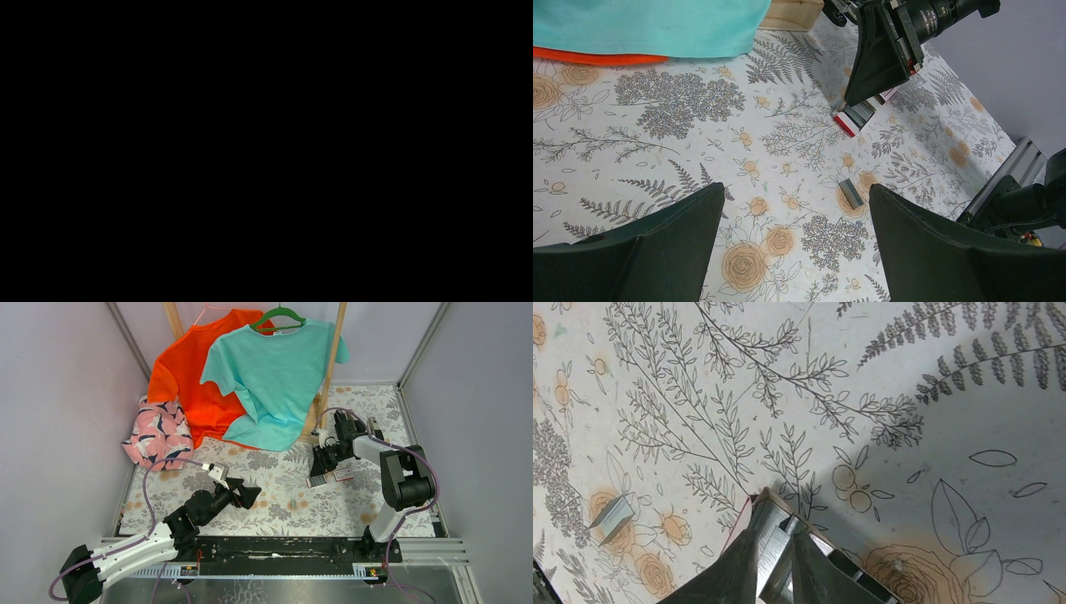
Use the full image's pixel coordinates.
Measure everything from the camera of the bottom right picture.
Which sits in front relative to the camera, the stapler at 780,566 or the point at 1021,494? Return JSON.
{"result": "point at 1021,494"}
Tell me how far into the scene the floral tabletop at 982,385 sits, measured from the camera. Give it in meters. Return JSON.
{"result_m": 0.125}
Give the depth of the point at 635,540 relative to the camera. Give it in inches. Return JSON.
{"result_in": 8.9}
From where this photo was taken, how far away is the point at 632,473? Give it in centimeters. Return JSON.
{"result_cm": 21.5}
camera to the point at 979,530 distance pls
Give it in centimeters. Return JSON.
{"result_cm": 13.3}
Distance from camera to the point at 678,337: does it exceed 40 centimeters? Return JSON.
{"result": false}
